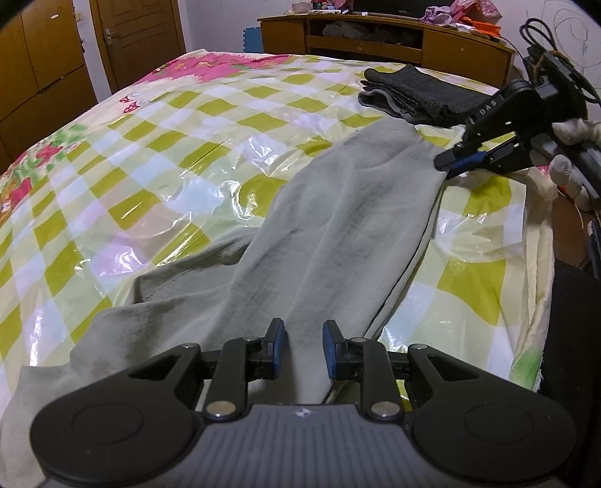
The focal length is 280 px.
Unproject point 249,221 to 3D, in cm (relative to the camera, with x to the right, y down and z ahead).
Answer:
(-5.1, -3.9, 26.5)

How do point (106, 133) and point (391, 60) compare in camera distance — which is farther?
point (391, 60)

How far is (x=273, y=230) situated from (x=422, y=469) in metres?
0.18

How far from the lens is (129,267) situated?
22.9cm

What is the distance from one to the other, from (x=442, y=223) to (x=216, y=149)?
0.950ft

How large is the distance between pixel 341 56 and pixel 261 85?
37.15 inches

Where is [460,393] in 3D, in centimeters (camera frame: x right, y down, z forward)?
(4.2, 3.5, 6.1)

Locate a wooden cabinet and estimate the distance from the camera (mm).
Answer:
(376, 38), 963 mm

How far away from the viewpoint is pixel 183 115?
422mm

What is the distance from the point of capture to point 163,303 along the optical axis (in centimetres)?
17.0

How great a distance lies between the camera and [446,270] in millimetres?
199

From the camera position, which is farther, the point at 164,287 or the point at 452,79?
the point at 452,79

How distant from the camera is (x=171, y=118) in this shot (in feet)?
1.40

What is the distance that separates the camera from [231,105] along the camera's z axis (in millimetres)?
426

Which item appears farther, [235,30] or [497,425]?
[235,30]

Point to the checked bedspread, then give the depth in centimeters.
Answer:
[188,150], 35.0 centimeters

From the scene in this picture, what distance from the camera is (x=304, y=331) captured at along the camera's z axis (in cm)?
15.9

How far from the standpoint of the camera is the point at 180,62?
1009mm

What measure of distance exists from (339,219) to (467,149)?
6.86 inches
